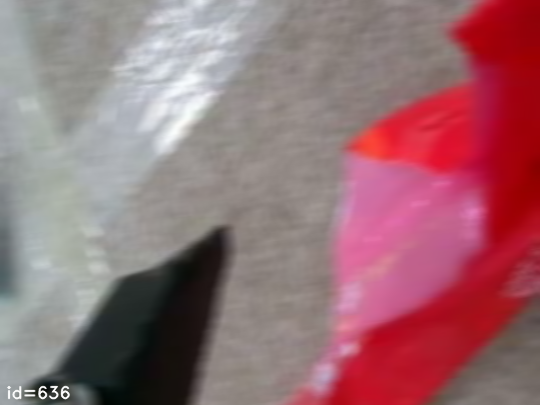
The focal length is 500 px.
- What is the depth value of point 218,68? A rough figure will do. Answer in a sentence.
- Point 218,68 lies at roughly 20 cm from the camera.
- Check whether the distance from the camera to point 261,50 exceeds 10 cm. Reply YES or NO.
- YES
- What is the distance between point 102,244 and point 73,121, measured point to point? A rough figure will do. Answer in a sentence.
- A straight line from point 102,244 to point 73,121 would be 5 cm long.
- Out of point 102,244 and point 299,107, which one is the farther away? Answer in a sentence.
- For point 102,244 versus point 299,107, the deeper object is point 102,244.
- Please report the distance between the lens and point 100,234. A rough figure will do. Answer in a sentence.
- The depth of point 100,234 is 26 cm.
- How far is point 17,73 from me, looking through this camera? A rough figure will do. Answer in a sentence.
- Measured from the camera, point 17,73 is 29 cm away.
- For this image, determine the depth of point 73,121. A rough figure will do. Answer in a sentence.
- From where the picture was taken, point 73,121 is about 26 cm away.
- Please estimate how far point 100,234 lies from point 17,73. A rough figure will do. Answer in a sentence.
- Going straight from point 100,234 to point 17,73 covers 9 cm.
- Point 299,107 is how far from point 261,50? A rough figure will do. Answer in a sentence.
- Point 261,50 and point 299,107 are 2 cm apart.
